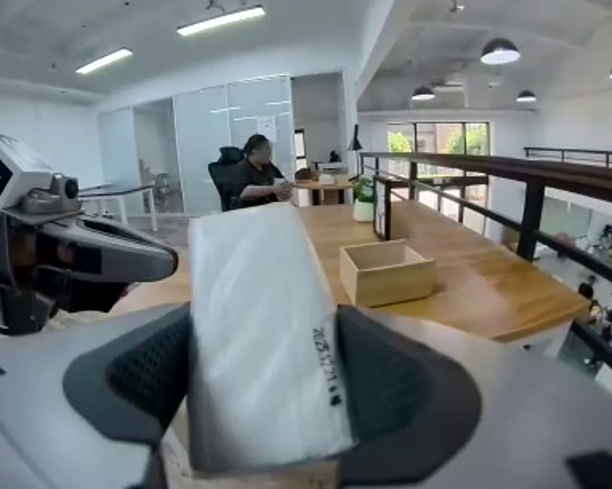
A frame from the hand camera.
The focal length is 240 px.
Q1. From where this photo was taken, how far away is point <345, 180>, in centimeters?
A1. 224 centimeters

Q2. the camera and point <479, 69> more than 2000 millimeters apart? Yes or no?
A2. yes

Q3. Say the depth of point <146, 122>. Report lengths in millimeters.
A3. 3974 millimeters

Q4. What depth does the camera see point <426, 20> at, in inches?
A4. 123 inches

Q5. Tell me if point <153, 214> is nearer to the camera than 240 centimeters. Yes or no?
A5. no

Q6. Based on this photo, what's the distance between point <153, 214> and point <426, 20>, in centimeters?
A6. 609 centimeters

